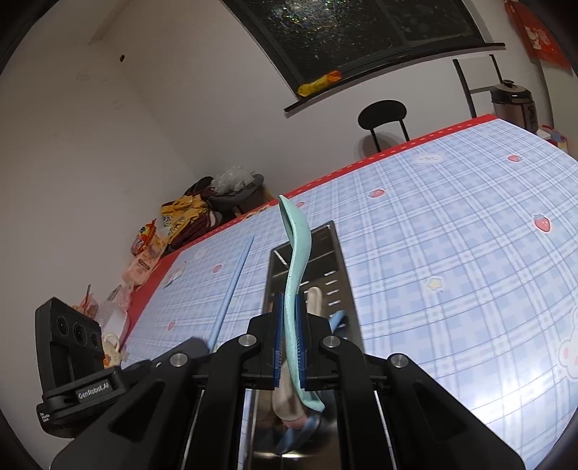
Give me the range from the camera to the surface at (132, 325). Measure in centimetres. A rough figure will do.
about 51 cm
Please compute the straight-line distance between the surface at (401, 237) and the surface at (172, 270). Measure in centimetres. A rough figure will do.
about 65 cm
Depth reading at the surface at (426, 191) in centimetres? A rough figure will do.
about 28 cm
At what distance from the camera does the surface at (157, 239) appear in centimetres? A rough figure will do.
about 88 cm
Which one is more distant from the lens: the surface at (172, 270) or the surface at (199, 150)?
the surface at (199, 150)
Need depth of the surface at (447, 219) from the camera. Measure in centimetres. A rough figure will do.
about 22 cm
